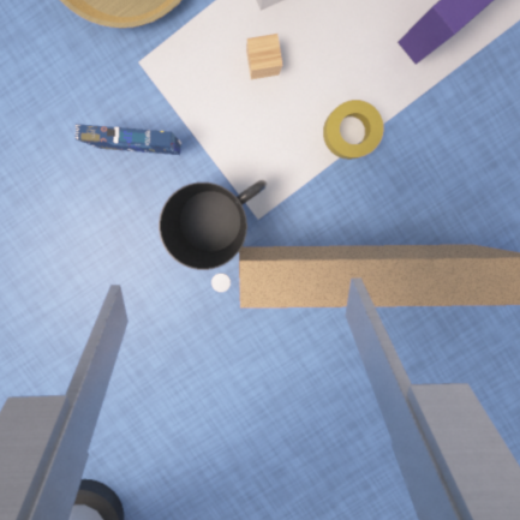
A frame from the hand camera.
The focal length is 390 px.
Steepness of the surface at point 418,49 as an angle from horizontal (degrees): 90 deg
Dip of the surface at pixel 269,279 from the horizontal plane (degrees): 0 deg
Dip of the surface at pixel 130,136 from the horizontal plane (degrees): 1 deg
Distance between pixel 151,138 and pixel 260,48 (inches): 5.6 inches
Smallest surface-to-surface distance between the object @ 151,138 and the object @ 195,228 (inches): 1.7 inches
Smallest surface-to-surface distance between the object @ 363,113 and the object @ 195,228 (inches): 3.4 inches
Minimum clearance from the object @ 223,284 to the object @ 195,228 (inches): 1.0 inches
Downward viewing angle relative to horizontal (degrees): 81 deg
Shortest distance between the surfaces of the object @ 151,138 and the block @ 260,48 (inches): 3.9 inches
